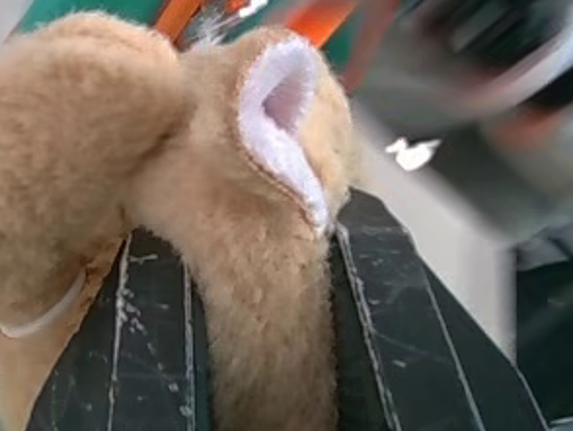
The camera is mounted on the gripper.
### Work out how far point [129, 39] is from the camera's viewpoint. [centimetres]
8.0 centimetres

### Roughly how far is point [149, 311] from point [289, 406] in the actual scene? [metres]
0.014 metres

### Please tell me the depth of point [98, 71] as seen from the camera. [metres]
0.075 metres

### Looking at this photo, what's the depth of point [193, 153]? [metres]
0.077 metres

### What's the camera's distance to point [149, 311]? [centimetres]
6.6 centimetres

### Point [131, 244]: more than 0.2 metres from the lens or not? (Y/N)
N

